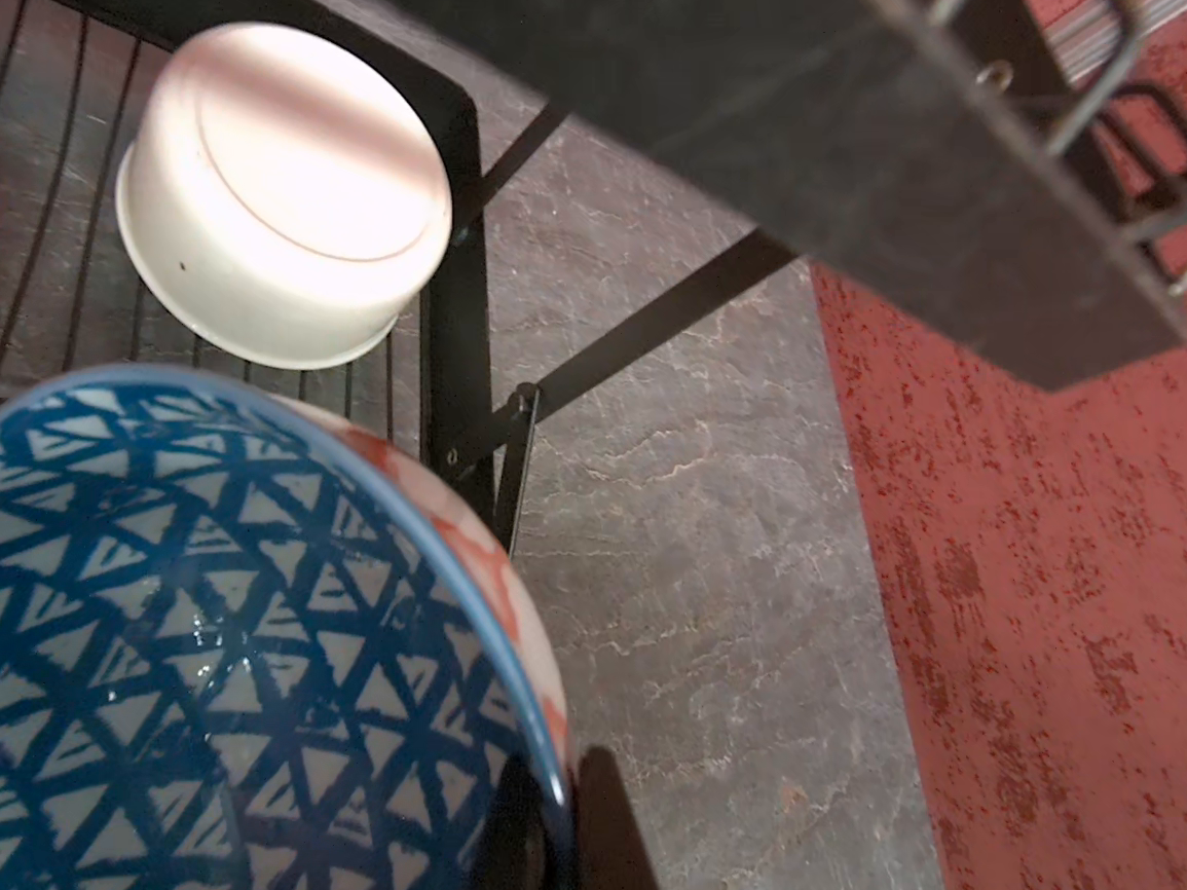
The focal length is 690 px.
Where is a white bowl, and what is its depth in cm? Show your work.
Location: (282, 193)
Edges: (202, 337), (362, 61)
Size in the image = sqrt((362 - 202)^2 + (337 - 61)^2) = 319 px
True size: about 10.9 cm
Distance = focal length * true size / size in the image = 690 * 10.9 / 319 = 23.6 cm
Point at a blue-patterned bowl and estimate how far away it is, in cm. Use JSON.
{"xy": [213, 699], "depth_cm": 14.2}
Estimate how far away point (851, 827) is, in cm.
39.6
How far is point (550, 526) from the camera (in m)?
0.338
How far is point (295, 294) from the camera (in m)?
0.216
